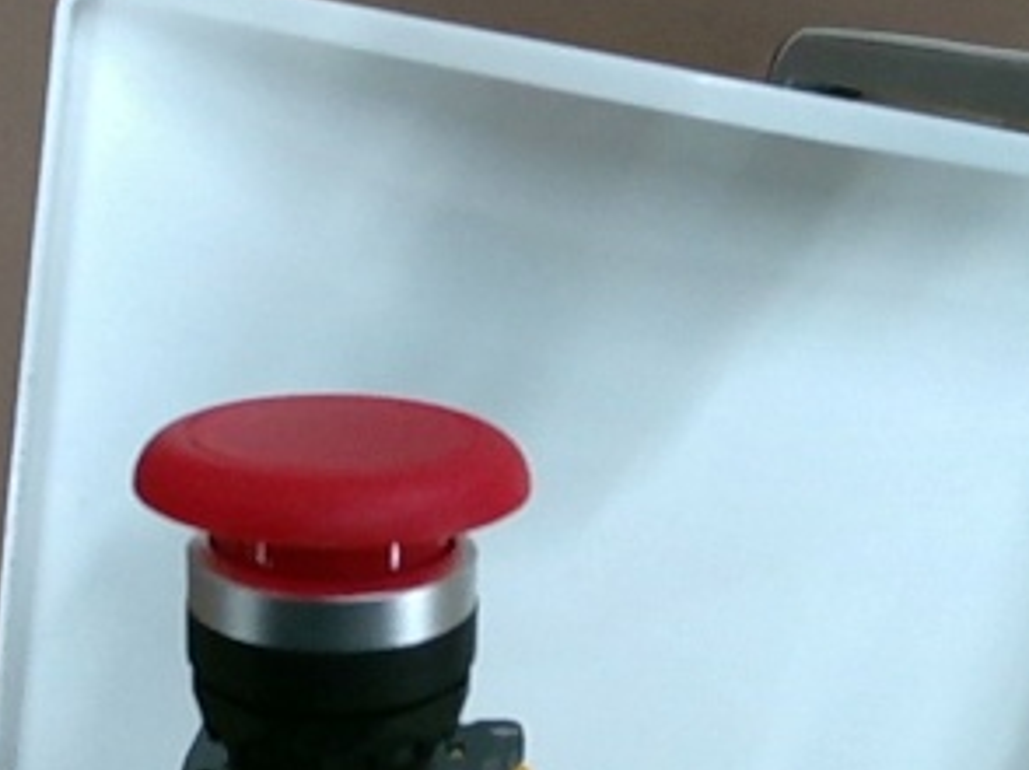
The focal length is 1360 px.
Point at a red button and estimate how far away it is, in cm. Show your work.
Position in the image: (327, 495)
Endpoints: (141, 495), (526, 495)
Size in pixels = 526 - 141 = 385 px
True size ~ 3.8 cm
Depth = focal length * true size / size in pixels = 1360 * 3.8 / 385 = 13.4 cm
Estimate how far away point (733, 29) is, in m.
0.364
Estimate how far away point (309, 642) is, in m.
0.129
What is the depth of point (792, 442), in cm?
22.7
